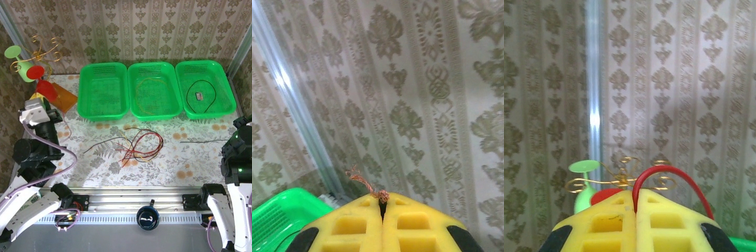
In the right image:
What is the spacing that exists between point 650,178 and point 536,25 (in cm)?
53.7

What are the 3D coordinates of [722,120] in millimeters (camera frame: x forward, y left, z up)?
(584, -267, 17)

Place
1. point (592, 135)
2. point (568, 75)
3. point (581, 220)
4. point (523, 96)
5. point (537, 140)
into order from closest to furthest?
point (581, 220), point (523, 96), point (537, 140), point (568, 75), point (592, 135)

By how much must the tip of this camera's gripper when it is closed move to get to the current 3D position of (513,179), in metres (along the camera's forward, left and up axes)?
(0.324, 0.242, -0.075)

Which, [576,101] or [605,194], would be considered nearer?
[605,194]

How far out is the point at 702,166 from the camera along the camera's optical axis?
621 mm

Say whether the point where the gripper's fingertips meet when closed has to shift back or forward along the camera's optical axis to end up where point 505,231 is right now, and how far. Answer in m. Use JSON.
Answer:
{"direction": "forward", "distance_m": 0.313}

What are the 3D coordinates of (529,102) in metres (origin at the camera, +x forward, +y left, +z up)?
(0.449, 0.220, 0.051)

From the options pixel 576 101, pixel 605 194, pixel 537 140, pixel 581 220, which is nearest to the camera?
pixel 581 220

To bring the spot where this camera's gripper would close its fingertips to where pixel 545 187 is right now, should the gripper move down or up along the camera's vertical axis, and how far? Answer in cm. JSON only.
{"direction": "down", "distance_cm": 11.8}

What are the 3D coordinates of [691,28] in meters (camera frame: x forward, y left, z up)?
(0.578, -0.175, 0.278)

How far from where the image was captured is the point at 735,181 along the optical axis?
595 millimetres

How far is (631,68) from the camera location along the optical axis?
0.65m

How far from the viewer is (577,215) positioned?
0.07 metres

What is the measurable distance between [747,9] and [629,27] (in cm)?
32.7

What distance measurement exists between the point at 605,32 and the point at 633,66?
14.9cm

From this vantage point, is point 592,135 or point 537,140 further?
point 592,135

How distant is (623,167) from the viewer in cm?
71.0

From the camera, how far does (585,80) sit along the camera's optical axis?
649mm

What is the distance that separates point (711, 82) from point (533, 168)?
517mm

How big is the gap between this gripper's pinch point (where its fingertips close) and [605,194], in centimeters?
29.5

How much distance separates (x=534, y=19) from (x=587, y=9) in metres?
0.24

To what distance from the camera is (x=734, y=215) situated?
608 millimetres

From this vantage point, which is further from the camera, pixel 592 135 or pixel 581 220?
pixel 592 135

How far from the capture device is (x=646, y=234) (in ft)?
0.19

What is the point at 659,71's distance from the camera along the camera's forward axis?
0.62 m

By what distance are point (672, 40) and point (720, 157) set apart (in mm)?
374
